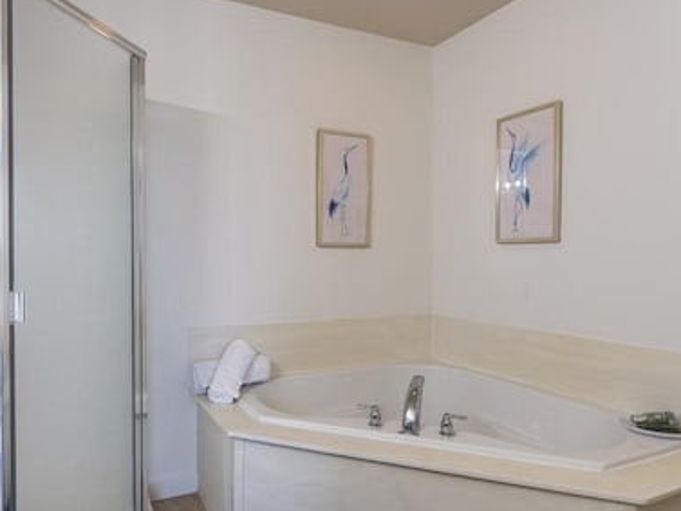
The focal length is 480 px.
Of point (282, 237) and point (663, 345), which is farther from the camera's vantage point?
point (282, 237)

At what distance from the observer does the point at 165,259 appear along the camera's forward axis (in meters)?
2.15

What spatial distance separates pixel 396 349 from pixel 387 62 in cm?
164

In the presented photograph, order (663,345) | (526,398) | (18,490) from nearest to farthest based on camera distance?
(18,490) → (663,345) → (526,398)

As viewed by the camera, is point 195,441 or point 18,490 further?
point 195,441

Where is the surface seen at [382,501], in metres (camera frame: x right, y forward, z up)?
(0.12, 1.54, -0.78)

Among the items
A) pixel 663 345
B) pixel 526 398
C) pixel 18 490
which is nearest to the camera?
pixel 18 490

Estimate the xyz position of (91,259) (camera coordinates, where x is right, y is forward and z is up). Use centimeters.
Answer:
(-82, 146, -1)

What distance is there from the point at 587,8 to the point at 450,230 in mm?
1178

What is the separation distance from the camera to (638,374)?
6.42 feet

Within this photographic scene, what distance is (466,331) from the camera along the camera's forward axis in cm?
269

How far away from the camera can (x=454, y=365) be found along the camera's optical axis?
2709 mm

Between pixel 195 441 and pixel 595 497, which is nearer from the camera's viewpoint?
pixel 595 497

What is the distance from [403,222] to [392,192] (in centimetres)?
19

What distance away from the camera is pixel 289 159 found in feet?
8.11

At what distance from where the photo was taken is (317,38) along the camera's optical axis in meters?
2.55

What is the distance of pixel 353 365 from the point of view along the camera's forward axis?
2.63m

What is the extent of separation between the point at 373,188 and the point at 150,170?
3.97 ft

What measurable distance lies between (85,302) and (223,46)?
147 cm

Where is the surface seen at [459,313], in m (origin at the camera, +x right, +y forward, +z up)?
(0.64, 2.74, -0.32)

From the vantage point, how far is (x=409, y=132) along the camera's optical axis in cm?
284

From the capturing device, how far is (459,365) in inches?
106

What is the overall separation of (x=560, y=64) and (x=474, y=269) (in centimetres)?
104
